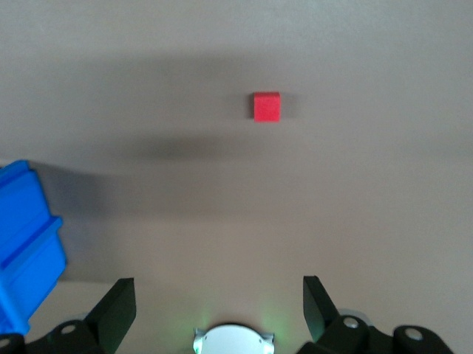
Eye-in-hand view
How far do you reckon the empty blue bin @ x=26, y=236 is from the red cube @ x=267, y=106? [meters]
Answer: 0.451
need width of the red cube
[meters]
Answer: 0.035
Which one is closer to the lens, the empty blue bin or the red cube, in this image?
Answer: red cube
